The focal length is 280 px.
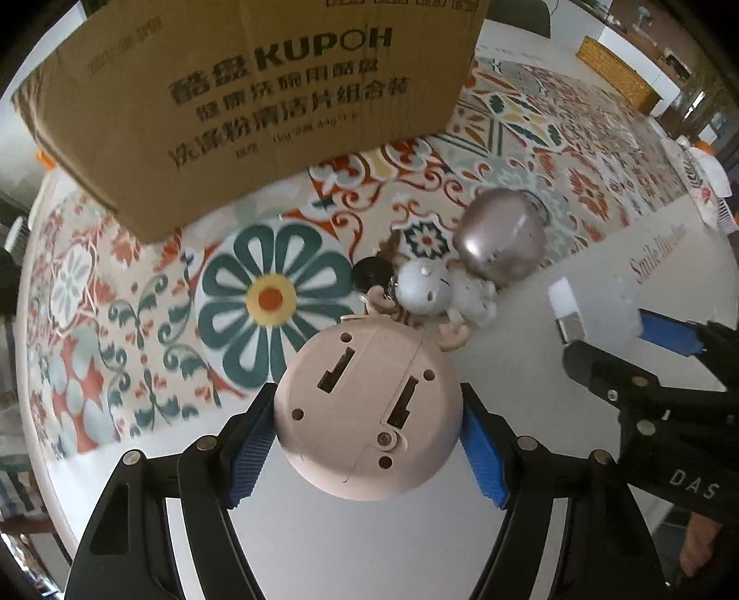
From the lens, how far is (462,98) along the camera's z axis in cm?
20.2

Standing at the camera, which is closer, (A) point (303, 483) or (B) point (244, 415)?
(B) point (244, 415)

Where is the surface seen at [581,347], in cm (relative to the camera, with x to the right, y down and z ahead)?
(10.0, 1.6, 10.4)

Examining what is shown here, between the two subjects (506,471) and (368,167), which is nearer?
(506,471)

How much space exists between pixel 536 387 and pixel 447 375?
8.1cm

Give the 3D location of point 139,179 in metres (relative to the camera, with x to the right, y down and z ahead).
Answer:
(-0.114, -0.068, 0.096)

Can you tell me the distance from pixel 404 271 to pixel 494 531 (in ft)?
0.51

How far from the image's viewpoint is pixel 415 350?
0.320 ft

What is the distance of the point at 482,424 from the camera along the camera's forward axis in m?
0.08

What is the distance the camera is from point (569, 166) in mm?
187

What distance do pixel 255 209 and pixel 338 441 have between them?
0.14 meters

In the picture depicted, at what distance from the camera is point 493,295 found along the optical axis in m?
0.13

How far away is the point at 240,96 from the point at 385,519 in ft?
0.70

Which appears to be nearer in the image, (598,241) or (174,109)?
(174,109)

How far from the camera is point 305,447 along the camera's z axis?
84 mm

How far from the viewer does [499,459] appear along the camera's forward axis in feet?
0.22

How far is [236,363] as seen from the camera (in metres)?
0.13
